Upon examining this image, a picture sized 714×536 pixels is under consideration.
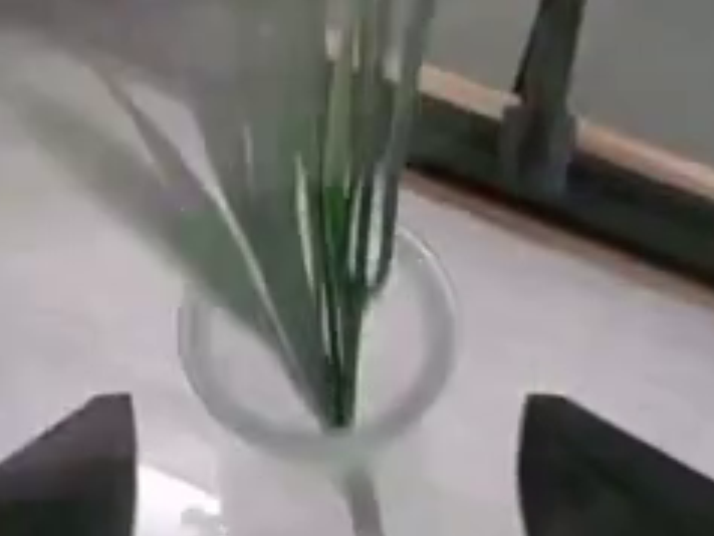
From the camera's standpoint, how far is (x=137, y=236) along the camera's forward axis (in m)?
0.32

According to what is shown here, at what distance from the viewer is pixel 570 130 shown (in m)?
0.32

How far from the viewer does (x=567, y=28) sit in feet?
1.04

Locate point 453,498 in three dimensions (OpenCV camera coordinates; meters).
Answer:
(0.027, 0.067, 0.287)

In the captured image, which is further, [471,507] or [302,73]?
[302,73]

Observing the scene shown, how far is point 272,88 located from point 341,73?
0.094 ft

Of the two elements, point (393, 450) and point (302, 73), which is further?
point (302, 73)

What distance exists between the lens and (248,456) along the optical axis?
29.1cm

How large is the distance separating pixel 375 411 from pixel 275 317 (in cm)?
4.4

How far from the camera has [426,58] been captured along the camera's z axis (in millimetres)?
357

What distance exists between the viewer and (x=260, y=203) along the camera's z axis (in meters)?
0.33

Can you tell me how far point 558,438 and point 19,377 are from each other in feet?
0.79

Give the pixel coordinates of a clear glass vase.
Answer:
(290, 510)

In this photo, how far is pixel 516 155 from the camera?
32.9 cm

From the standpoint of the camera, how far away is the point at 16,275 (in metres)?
0.32

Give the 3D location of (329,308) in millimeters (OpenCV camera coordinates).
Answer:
(-9, 13, 306)

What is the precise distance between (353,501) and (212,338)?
68mm
